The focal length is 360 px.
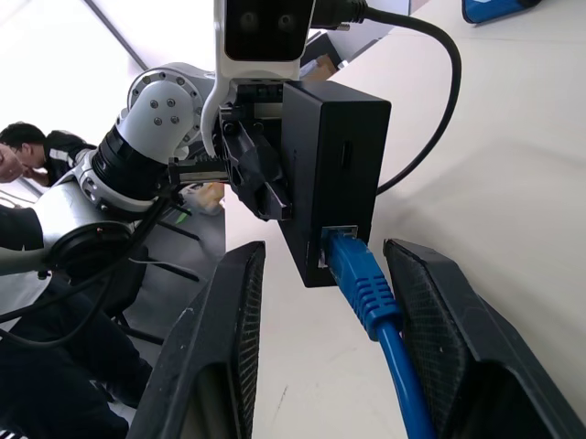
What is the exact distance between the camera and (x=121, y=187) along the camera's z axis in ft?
0.860

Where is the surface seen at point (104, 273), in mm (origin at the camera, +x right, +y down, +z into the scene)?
(-139, 42, 272)

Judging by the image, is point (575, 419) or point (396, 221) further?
point (396, 221)

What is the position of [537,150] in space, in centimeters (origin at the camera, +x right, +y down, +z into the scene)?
(17.2, -4.7, 24.5)

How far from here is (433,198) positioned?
26.9 cm

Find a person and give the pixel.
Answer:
(32, 152)

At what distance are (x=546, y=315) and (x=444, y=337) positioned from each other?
147mm

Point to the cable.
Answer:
(371, 297)

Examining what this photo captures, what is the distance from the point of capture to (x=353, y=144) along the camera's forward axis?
9.9 cm

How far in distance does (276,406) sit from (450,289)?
18.7 centimetres

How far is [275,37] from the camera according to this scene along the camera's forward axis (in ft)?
0.536

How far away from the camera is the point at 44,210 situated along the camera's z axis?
0.264m

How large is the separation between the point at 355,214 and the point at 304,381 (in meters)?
0.151

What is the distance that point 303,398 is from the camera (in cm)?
21.3

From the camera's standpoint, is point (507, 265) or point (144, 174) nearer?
point (507, 265)

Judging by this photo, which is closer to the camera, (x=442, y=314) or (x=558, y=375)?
(x=442, y=314)

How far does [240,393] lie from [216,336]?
0.035 ft

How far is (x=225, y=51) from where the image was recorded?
163 millimetres

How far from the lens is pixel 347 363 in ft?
0.700
